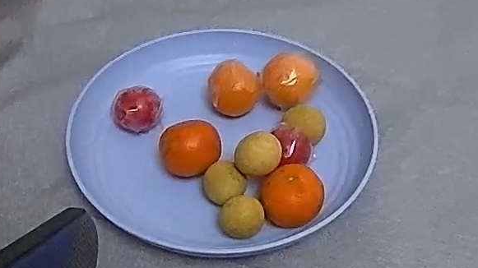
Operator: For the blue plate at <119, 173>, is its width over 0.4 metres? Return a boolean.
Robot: False
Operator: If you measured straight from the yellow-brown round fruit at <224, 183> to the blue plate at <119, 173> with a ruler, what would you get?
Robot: 7.3 centimetres
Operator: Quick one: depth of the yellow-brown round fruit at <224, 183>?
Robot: 35.4 centimetres
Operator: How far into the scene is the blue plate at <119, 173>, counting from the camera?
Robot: 37.5 centimetres
